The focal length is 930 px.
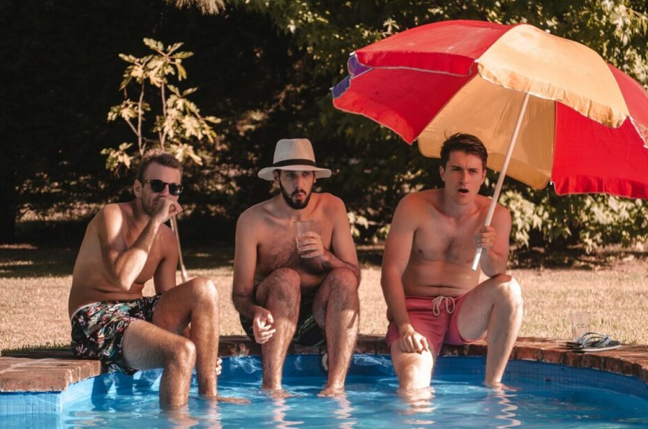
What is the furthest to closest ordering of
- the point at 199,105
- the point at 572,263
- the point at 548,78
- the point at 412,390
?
the point at 199,105 → the point at 572,263 → the point at 412,390 → the point at 548,78

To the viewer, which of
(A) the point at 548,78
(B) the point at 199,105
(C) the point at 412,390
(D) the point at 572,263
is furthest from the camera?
(B) the point at 199,105

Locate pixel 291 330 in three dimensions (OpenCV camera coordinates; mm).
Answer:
(-190, 673, 5409)

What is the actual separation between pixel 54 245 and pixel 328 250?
14.4 m

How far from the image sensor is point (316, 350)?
6.09 metres

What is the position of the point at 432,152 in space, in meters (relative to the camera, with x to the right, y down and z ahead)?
(0.72, -0.41, 6.20)

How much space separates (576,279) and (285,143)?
7894mm

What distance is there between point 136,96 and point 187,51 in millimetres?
1312

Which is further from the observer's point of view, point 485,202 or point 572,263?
point 572,263

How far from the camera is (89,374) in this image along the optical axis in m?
5.09

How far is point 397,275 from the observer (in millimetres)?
5464

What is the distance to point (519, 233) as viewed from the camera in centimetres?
1355

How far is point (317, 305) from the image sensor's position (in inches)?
220

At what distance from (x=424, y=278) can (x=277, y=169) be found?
1130mm

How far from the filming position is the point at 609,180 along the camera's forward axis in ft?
18.1

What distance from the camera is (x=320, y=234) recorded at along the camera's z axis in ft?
18.8

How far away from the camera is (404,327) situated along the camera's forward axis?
5273mm

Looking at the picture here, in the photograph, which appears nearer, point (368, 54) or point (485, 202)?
point (368, 54)

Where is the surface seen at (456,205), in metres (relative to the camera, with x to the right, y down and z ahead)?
(0.82, -0.06, 5.77)

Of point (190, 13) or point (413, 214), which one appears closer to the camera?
point (413, 214)

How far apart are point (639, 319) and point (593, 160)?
341cm

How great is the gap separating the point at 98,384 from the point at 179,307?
0.69 metres

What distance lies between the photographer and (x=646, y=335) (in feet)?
24.8
